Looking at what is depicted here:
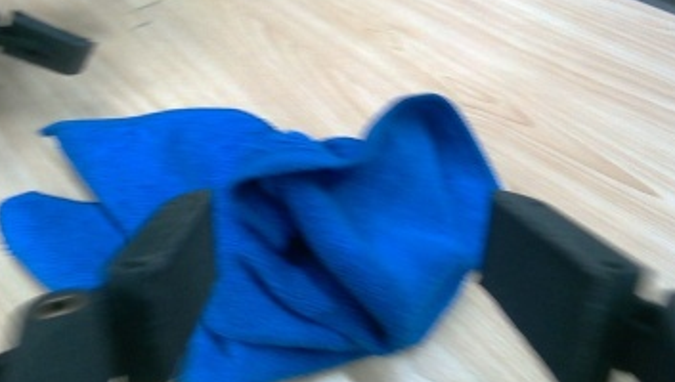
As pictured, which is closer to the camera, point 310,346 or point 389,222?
point 310,346

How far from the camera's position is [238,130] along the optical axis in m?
0.223

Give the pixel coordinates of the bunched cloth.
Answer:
(310, 237)

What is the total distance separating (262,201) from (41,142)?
0.479ft

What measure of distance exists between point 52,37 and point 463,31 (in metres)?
0.260

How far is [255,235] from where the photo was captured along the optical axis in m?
0.183

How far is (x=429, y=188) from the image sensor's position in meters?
0.200

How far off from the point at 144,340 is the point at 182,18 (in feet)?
0.961

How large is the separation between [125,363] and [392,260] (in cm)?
13.0

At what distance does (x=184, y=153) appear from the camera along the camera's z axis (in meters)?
0.216

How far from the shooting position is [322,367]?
0.541 ft

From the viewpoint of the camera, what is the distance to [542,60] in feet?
0.952

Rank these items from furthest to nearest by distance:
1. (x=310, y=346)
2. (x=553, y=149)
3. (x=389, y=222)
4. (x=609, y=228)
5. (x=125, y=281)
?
(x=553, y=149)
(x=609, y=228)
(x=389, y=222)
(x=310, y=346)
(x=125, y=281)

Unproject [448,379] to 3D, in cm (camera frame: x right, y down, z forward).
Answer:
(4.4, 7.5, 16.7)

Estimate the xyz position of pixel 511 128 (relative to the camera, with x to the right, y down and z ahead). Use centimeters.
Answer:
(10.2, -3.7, 25.1)

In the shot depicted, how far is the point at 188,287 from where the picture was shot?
0.076m

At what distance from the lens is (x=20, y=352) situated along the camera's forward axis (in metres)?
0.050

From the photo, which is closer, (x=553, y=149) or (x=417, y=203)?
(x=417, y=203)
